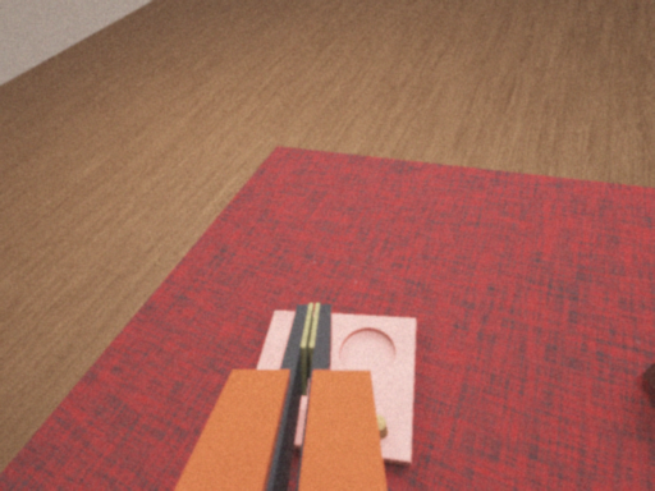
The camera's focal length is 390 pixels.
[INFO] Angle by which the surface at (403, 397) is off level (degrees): 0
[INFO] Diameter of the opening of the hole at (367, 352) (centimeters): 3
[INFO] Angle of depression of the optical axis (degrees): 46
